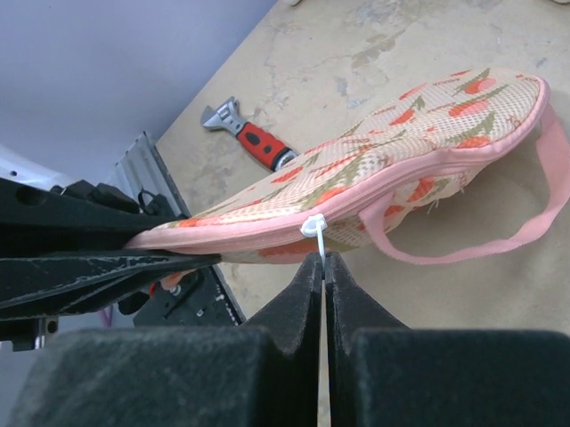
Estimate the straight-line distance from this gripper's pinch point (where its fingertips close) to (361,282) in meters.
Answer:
0.204

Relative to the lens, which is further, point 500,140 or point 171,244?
point 500,140

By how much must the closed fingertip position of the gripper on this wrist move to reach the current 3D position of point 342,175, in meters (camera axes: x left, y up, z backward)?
(-0.009, 0.033, -0.012)

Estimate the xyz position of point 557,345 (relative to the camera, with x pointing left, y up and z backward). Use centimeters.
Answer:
(-2.4, -1.2, -3.1)

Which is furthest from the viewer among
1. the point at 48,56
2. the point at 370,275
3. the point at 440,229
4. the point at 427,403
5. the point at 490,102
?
the point at 48,56

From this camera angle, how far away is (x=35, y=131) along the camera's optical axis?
0.665 metres

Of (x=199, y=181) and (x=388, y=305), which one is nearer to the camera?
(x=388, y=305)

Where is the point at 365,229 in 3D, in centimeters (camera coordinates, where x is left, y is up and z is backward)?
(-3.6, -0.7, -16.8)

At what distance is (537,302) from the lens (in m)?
0.246

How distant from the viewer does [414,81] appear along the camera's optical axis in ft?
1.305

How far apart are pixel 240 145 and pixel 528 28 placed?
1.184ft

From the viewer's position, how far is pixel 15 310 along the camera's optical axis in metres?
0.169

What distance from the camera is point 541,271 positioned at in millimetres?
252

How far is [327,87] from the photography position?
48.2 centimetres

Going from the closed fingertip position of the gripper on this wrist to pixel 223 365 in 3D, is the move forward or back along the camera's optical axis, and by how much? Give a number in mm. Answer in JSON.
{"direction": "back", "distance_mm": 116}

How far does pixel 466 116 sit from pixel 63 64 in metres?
0.621

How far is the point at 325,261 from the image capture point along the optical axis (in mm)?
130

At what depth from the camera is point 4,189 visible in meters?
0.157

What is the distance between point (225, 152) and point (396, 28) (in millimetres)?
276

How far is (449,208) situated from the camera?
12.40 inches

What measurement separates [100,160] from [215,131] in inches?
10.45

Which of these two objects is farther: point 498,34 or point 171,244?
point 498,34

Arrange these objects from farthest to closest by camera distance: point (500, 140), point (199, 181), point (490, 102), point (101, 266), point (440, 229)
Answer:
point (199, 181) > point (440, 229) > point (490, 102) > point (500, 140) > point (101, 266)

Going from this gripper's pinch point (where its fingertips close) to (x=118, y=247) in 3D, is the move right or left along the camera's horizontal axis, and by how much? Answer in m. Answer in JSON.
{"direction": "left", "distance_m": 0.089}

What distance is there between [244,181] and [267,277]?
145mm

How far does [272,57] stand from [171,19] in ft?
0.633

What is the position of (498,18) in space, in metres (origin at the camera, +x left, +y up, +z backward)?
(-0.212, 0.195, -0.364)
